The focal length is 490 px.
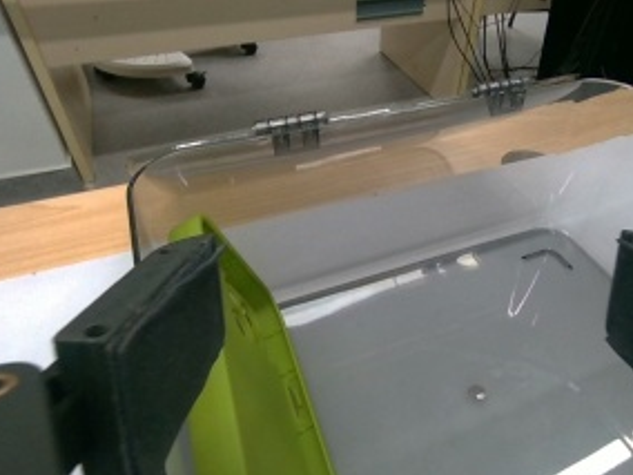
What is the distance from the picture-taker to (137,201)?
0.17 meters

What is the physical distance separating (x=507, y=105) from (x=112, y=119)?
1646 millimetres

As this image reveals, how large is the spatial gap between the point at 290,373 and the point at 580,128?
0.19m

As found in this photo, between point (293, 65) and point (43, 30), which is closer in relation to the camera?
point (43, 30)

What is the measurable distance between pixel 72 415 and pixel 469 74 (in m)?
1.77

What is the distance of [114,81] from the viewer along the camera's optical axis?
6.044ft

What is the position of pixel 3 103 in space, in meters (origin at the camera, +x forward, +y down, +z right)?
(1.182, -0.309, -0.716)

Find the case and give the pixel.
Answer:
(257, 406)

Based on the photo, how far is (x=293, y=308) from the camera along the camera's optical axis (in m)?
0.25

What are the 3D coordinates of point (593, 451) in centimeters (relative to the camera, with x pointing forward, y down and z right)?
(18.9, 8.9, 11.5)

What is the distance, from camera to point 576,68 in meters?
1.28

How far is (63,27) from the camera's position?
44.79 inches

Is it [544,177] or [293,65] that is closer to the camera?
[544,177]

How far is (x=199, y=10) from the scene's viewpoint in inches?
47.14

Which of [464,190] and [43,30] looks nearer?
[464,190]

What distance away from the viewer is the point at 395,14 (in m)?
1.35

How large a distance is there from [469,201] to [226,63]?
1870mm

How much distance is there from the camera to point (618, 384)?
21.0cm
